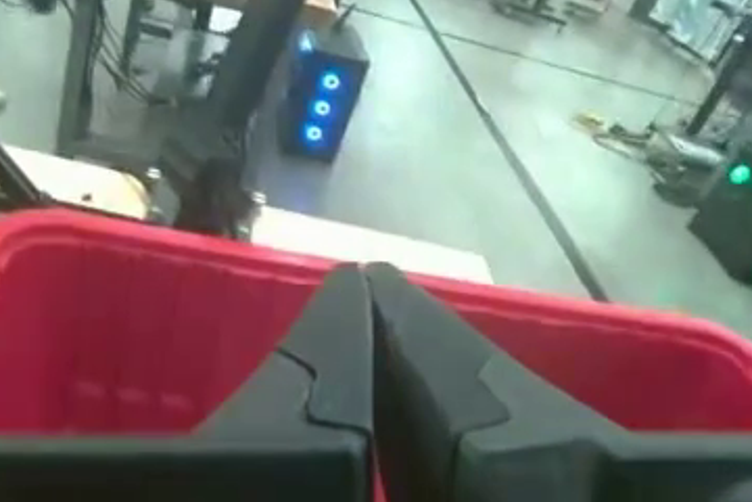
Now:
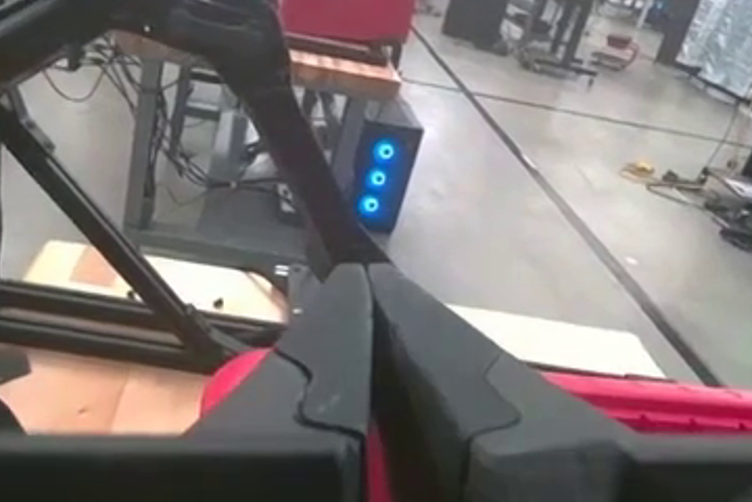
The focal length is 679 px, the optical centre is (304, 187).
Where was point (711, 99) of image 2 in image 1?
[677, 58]
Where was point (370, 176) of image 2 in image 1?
[314, 105]
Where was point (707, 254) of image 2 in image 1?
[637, 205]
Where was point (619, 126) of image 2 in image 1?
[580, 77]
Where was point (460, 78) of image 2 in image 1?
[429, 16]
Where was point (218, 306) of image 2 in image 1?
[86, 200]
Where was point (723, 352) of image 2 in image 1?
[634, 298]
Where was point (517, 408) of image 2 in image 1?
on the gripper
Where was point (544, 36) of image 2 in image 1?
out of view
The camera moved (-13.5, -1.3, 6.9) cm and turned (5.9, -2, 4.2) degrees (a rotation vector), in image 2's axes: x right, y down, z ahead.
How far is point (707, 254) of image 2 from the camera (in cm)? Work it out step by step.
Match in image 1: (637, 205)
Lens distortion: small
Without the rotation = (637, 205) rotated by (-5.9, 2, -4.2) degrees = (672, 250)
Disparity in x = 672 - 707 = -35 px
Pixels from centre = 672 - 304 = 368 px
Depth = (focal length * move right - pixels from centre * move ahead) / disparity = (679 * (-13.5) - 368 * 6.9) / (-35) = (-9166.5 - 2539.2) / (-35) = -11705.7 / (-35) = 334.4 cm
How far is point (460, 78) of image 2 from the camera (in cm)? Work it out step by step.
Match in image 1: (429, 16)
Lens distortion: small
Without the rotation = (429, 16) rotated by (-5.9, 2, -4.2) degrees = (441, 78)
Disparity in x = 441 - 460 = -19 px
Pixels from centre = 441 - 304 = 137 px
Depth = (focal length * move right - pixels from centre * move ahead) / disparity = (679 * (-13.5) - 137 * 6.9) / (-19) = (-9166.5 - 945.3) / (-19) = -10111.8 / (-19) = 532.2 cm
